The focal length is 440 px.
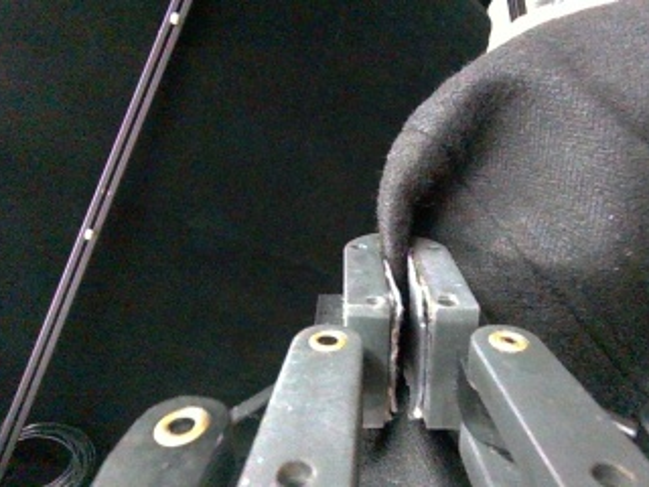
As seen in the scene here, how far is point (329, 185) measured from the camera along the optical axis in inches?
49.18

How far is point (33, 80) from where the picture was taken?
93.9 cm

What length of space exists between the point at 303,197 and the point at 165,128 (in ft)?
1.27

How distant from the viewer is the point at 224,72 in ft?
3.51

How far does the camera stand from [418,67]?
48.89 inches

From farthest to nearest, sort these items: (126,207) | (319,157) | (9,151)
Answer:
(319,157)
(126,207)
(9,151)

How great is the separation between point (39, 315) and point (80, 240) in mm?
215

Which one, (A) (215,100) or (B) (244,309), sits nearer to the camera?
(A) (215,100)

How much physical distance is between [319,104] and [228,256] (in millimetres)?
474

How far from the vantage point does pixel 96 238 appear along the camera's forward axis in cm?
105.0

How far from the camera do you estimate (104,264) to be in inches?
43.61

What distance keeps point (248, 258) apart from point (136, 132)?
0.42 metres

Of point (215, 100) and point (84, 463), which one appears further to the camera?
point (84, 463)

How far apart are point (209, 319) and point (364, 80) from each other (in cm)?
78.3

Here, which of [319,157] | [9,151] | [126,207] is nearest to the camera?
[9,151]

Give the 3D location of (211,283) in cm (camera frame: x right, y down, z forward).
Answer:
(-30.1, 10.7, 121.4)

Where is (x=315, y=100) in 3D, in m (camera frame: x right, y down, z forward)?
(-0.022, -0.377, 1.166)

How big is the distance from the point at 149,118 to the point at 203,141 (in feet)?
0.42

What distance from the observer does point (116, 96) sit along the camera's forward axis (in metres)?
0.99

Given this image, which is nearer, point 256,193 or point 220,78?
point 220,78

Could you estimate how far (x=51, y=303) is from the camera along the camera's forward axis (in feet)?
3.52

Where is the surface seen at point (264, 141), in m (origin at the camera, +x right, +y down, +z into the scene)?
(-0.152, -0.265, 1.152)

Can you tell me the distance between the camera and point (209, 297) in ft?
4.02
